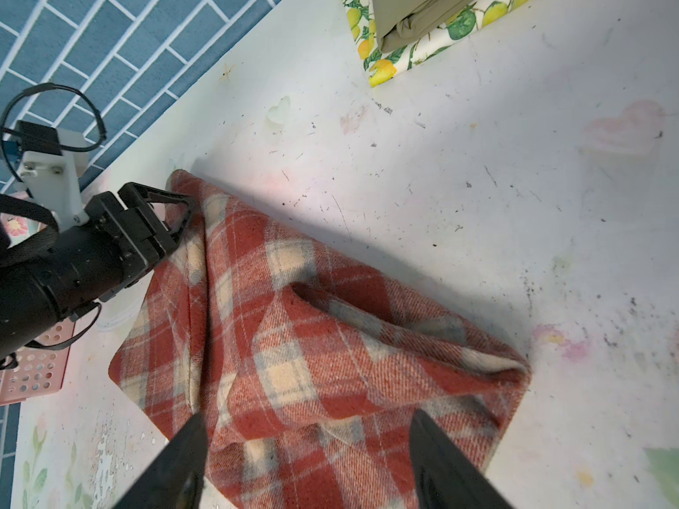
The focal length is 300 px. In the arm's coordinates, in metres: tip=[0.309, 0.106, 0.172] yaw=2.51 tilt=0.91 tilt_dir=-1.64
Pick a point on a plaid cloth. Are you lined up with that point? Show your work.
Plaid cloth: at (276, 338)
Going straight down, the gripper lands at: (399, 386)
Error right in the image ≈ -0.082 m
Error up in the image ≈ 0.026 m
Image right, in the arm's axes = (cos(yaw), sin(yaw)) = (cos(2.51), sin(2.51)) = (-0.807, 0.590)
Image up, in the arm's axes = (-sin(yaw), cos(yaw)) = (-0.590, -0.807)
Move = error right · image right + error up · image up = -0.082 · (-0.807, 0.590) + 0.026 · (-0.590, -0.807) = (0.051, -0.069) m
Goal = tip + move = (0.309, 0.106) + (0.051, -0.069) = (0.360, 0.037) m
Distance to move = √(0.051² + (-0.069)²) = 0.086 m
Lined up (within 0.02 m)? 0.086 ≥ 0.02, so no
